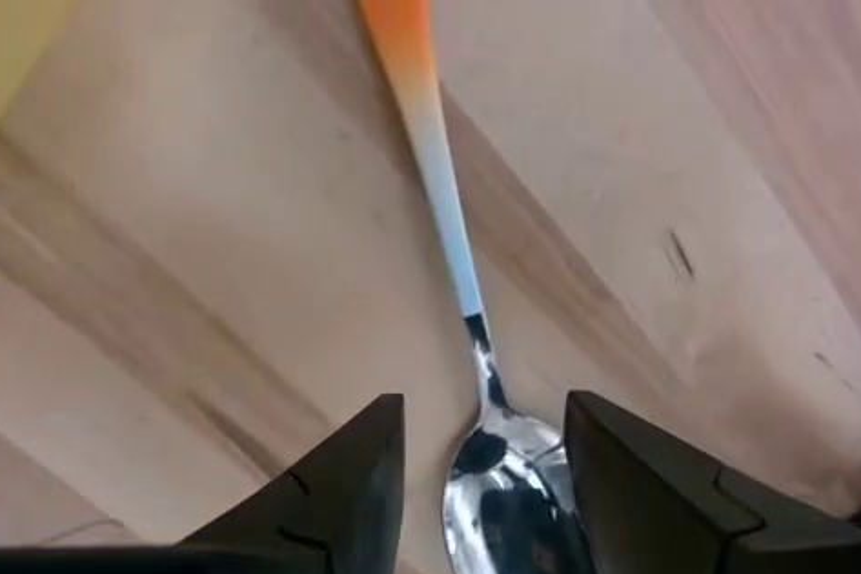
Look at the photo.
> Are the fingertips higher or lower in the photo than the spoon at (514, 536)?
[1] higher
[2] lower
1
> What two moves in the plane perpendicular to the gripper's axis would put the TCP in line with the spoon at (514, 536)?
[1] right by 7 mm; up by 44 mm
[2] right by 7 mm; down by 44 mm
2
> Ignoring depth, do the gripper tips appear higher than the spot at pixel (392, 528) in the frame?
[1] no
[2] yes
2
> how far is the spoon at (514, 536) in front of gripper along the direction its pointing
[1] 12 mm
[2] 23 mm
2
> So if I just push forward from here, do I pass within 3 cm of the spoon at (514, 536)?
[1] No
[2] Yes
1
